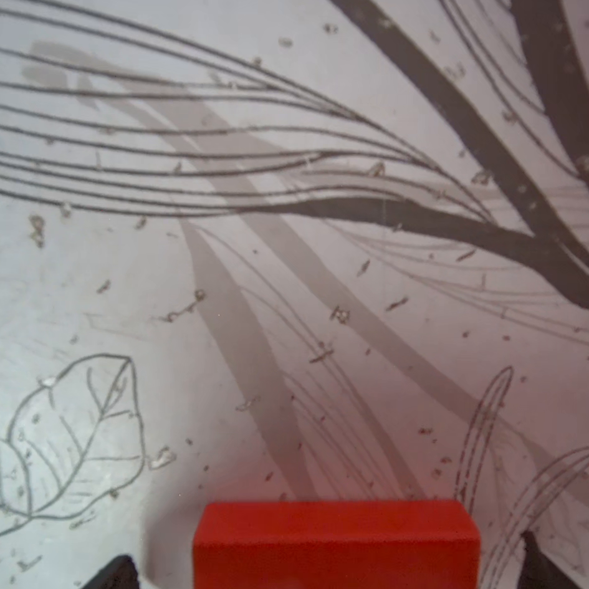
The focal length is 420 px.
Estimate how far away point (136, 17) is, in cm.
8.2
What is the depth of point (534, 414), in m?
0.100
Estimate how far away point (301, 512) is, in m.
0.097
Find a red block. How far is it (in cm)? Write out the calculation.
Position in the image: (323, 583)
Edges: (194, 585), (476, 581)
Span in pixels = √((476 - 194)² + (585 - 581)²) = 282 px
Real span ≈ 6.0 cm
Depth = focal length × real span / span in pixels = 420 × 6.0 / 282 = 8.9 cm
